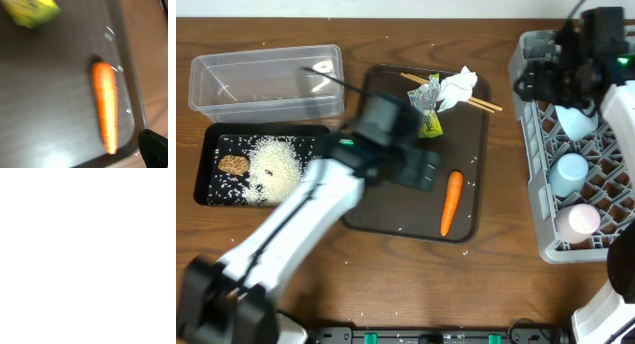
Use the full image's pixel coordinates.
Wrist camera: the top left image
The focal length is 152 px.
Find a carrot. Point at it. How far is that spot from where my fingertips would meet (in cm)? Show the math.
Where the fingertips would meet: pixel (66, 138), depth ≈ 9.5 cm
Carrot: pixel (106, 107), depth ≈ 21.8 cm
Forward = object depth − fingertip depth = 21.8 − 9.5 = 12.3 cm
Right of the fingertips ≈ 5.6 cm
Down from the fingertips ≈ 0.0 cm
Distance = √(forward² + right² + down²) = √(12.3² + 5.6² + 0.0²) = 13.5 cm
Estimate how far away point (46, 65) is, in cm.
21.2
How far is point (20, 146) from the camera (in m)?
0.207
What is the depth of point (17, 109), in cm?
20.5
